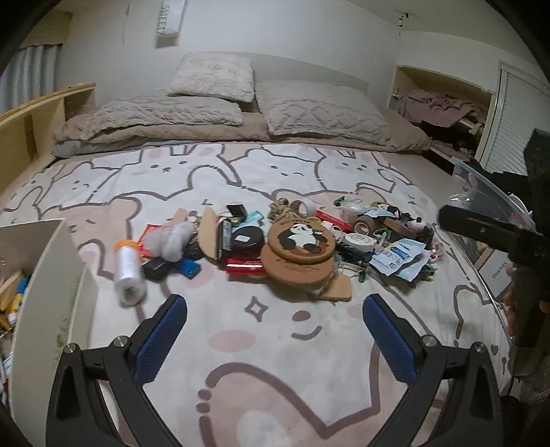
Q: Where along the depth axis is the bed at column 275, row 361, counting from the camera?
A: 19.3 cm
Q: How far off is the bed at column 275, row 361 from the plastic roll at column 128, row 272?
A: 20.0 cm
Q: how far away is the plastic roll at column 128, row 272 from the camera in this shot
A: 21.1 cm
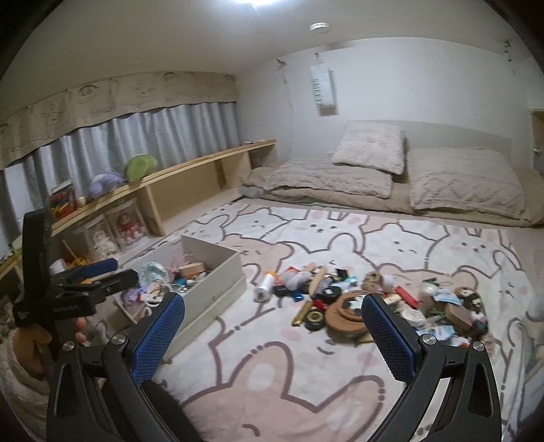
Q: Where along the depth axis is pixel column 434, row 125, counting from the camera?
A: 83.8 cm
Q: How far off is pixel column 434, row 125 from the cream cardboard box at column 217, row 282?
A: 135.8 cm
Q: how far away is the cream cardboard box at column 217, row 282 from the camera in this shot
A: 46.7 cm
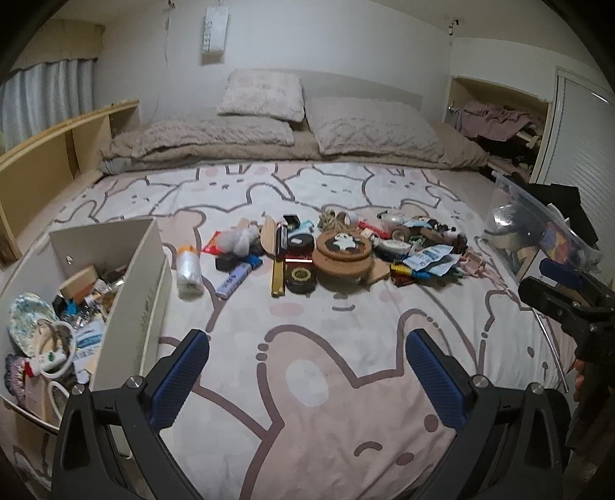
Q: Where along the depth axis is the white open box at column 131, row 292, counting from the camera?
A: 20.5 cm
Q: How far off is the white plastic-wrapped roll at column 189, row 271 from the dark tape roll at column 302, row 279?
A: 17.5 cm
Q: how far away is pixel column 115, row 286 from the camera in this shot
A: 26.4 cm
